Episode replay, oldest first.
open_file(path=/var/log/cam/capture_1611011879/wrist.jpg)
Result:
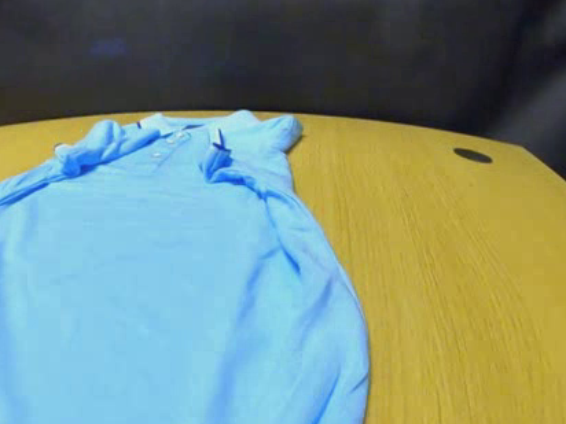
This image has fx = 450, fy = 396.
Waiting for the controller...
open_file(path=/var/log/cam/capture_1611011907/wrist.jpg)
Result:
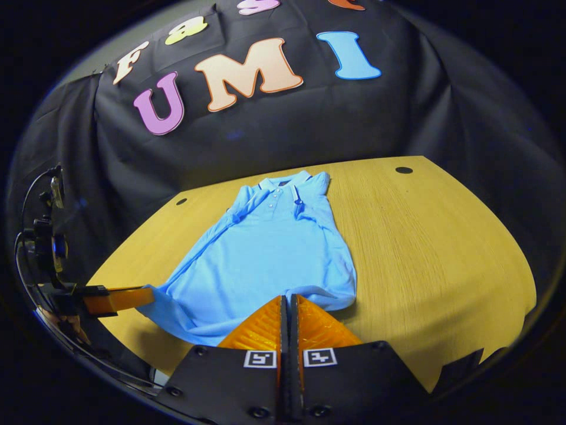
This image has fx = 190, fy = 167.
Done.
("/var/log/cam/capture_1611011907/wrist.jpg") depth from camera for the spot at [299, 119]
0.56 metres
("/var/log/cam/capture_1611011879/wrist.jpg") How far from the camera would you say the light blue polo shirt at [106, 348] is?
0.20 metres
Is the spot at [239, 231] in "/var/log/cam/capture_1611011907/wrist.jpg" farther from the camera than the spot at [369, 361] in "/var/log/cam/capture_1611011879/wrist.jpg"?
yes
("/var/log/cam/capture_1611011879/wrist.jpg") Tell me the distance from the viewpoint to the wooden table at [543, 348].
0.22 metres
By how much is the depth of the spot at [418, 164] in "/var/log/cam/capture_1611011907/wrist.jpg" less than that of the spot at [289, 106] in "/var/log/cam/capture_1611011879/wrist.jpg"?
0.23 metres
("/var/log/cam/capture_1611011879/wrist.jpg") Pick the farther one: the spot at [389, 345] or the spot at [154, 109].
the spot at [154, 109]
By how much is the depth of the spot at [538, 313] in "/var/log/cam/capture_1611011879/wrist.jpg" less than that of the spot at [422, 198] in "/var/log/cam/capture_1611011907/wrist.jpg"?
0.09 metres
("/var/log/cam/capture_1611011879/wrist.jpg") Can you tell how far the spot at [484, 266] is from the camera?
0.29 metres
